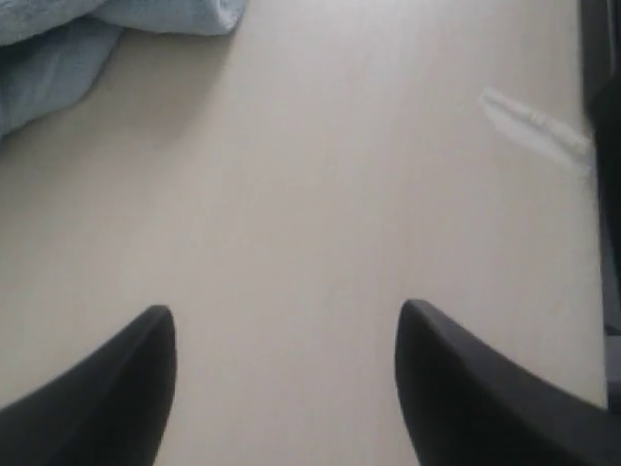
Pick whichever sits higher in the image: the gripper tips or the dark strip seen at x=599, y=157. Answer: The dark strip seen at x=599, y=157 is higher in the image.
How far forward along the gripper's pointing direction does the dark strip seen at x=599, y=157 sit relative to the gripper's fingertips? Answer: The dark strip seen at x=599, y=157 is 5.6 inches ahead.
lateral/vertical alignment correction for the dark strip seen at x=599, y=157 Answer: Adjust 5.8 inches to the right and 0.6 inches up.
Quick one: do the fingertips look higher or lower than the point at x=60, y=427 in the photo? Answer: The fingertips are higher in the photo.
